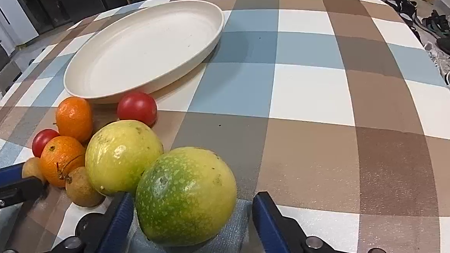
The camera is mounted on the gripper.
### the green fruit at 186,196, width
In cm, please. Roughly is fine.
about 5 centimeters

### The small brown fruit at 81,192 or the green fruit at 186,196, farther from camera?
the small brown fruit

